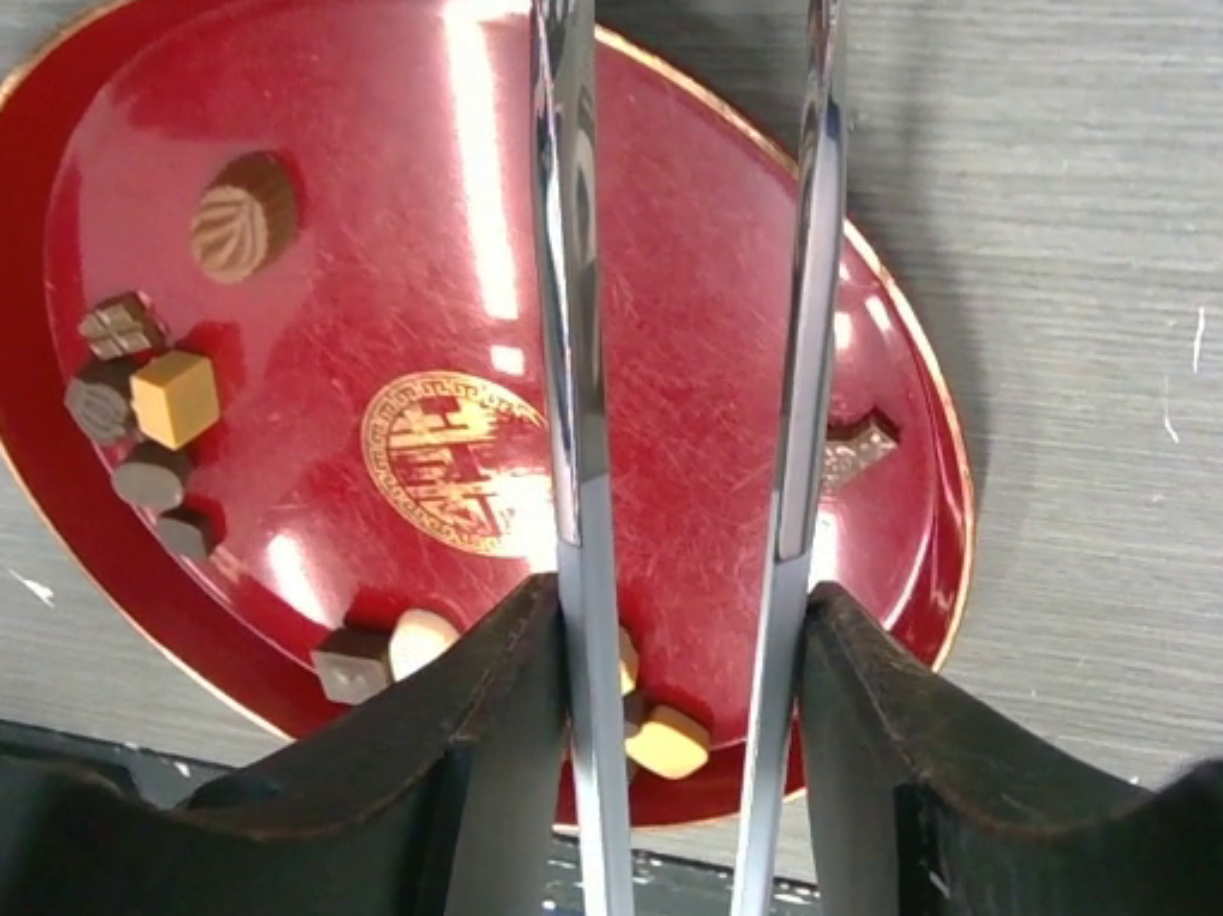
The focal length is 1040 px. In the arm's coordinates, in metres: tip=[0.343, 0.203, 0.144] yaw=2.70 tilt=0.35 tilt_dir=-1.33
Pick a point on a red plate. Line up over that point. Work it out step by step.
Red plate: pixel (341, 63)
Where the gripper would land: (678, 596)
Gap right in the image ≈ -0.115 m
Gap up in the image ≈ 0.039 m
Image right, in the arm's axes = (cos(yaw), sin(yaw)) = (cos(2.70), sin(2.70)) = (-0.904, 0.427)
Image up, in the arm's axes = (-sin(yaw), cos(yaw)) = (-0.427, -0.904)
Move = gap right · image right + gap up · image up = -0.115 · (-0.904, 0.427) + 0.039 · (-0.427, -0.904) = (0.087, -0.084) m
New position = tip + move = (0.343, 0.203) + (0.087, -0.084) = (0.430, 0.119) m
Length of the move = √(0.087² + (-0.084)²) = 0.121 m
Lined up to begin with (within 0.02 m)? 0.121 ≥ 0.02, so no
